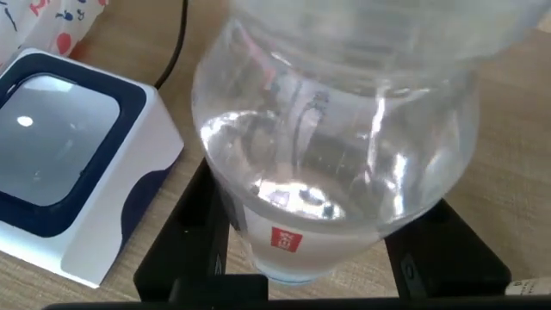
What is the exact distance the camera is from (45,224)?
0.457ft

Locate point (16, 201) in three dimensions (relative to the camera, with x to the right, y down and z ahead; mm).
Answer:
(-133, 25, 142)

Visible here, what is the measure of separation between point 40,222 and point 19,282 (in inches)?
2.92

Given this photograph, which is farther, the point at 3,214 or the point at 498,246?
the point at 498,246

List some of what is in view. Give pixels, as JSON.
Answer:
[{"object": "bottle", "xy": [336, 146]}, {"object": "scanner", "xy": [60, 185]}]

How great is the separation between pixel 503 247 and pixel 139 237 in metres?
0.267

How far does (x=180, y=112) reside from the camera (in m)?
0.244

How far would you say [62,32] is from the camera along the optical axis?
23.9cm

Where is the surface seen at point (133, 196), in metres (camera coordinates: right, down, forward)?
(-0.091, 0.028, 0.180)

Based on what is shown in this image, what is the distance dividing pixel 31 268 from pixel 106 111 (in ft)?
0.379

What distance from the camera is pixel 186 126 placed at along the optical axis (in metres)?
0.238

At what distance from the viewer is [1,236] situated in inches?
5.42

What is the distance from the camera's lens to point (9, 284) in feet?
0.573

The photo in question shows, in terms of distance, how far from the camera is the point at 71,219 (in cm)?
14.2

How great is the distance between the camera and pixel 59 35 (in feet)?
0.781

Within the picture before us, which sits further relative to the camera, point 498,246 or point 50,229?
point 498,246
